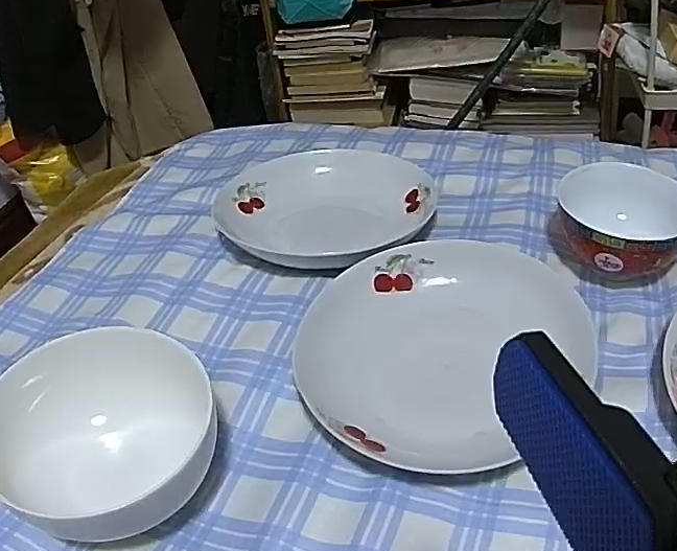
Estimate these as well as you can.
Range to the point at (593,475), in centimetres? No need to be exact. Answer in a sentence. Seen from the camera, the point at (593,475) lies at a depth of 8cm.
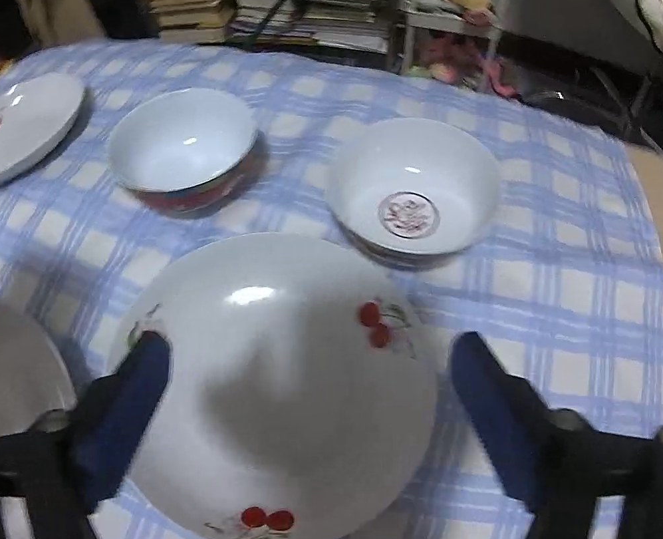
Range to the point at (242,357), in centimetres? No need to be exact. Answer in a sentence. Seen from the camera, the point at (242,357) lies at a depth of 25cm.
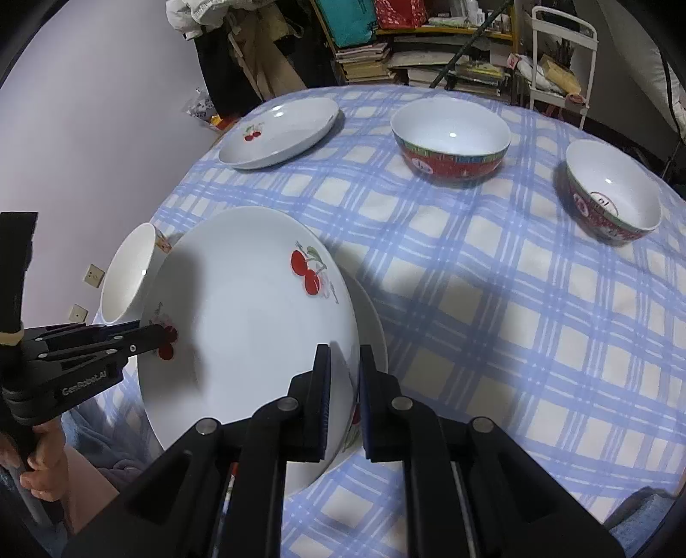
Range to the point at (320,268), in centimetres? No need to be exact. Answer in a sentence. Seen from the camera, the point at (320,268) lies at a depth of 13cm.
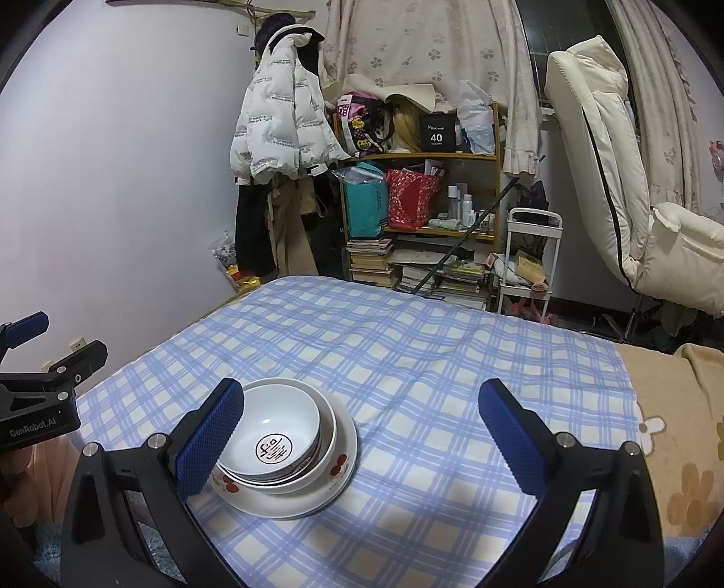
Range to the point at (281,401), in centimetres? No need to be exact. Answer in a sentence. Seen from the camera, the point at (281,401) lies at a depth of 28cm.
